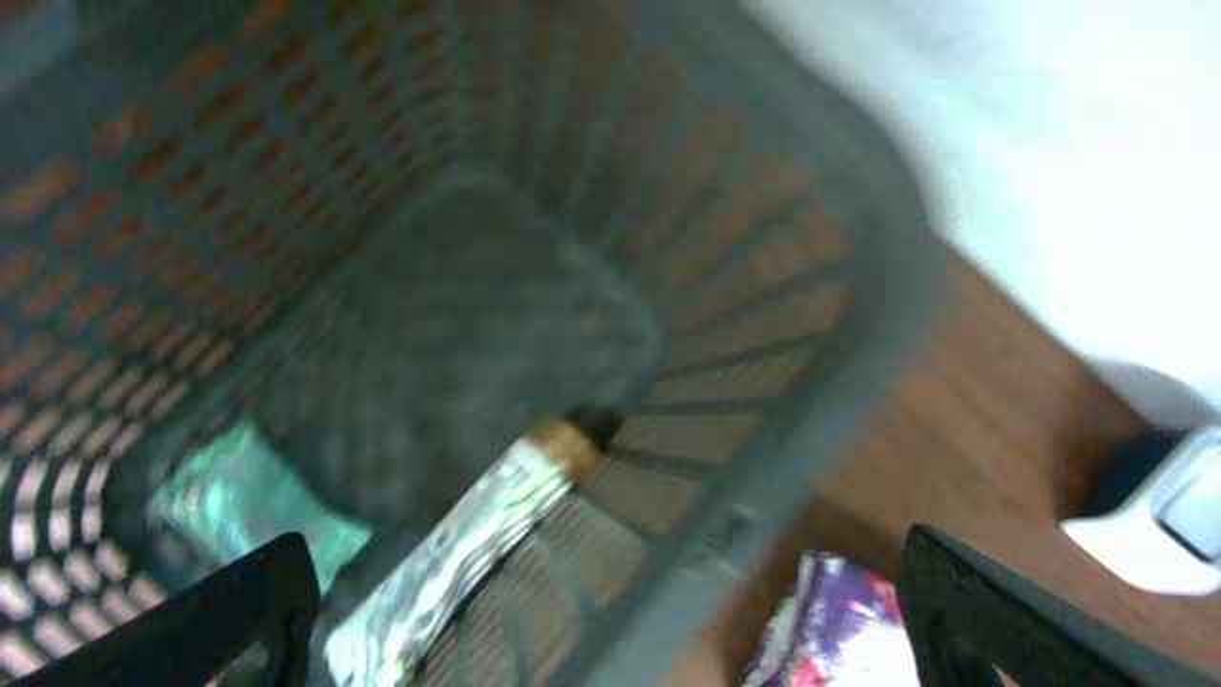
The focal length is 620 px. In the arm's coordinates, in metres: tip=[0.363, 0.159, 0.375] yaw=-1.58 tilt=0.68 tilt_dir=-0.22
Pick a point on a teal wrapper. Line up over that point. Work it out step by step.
Teal wrapper: at (235, 499)
Spot straight below the gripper: (529, 493)
Error right in the image ≈ -0.190 m
Error up in the image ≈ -0.007 m
Image right, in the arm's axes = (cos(yaw), sin(yaw)) = (cos(-1.58), sin(-1.58)) = (-0.009, -1.000)
Image up, in the arm's axes = (-sin(yaw), cos(yaw)) = (1.000, -0.009)
Move = error right · image right + error up · image up = -0.190 · (-0.009, -1.000) + (-0.007) · (1.000, -0.009) = (-0.005, 0.190) m
New position = tip + move = (0.363, 0.159) + (-0.005, 0.190) = (0.358, 0.349) m
Length of the move = √((-0.005)² + 0.190²) = 0.190 m
Already lined up (within 0.02 m)? 0.190 ≥ 0.02, so no
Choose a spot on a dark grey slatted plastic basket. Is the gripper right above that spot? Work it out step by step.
Dark grey slatted plastic basket: at (401, 226)
Spot straight below the gripper: (529, 493)
Error right in the image ≈ -0.100 m
Error up in the image ≈ 0.191 m
Image right, in the arm's axes = (cos(yaw), sin(yaw)) = (cos(-1.58), sin(-1.58)) = (-0.009, -1.000)
Image up, in the arm's axes = (-sin(yaw), cos(yaw)) = (1.000, -0.009)
Move = error right · image right + error up · image up = -0.100 · (-0.009, -1.000) + 0.191 · (1.000, -0.009) = (0.192, 0.098) m
New position = tip + move = (0.363, 0.159) + (0.192, 0.098) = (0.555, 0.257) m
Length of the move = √(0.192² + 0.098²) = 0.216 m
Lined up (within 0.02 m)? 0.216 ≥ 0.02, so no
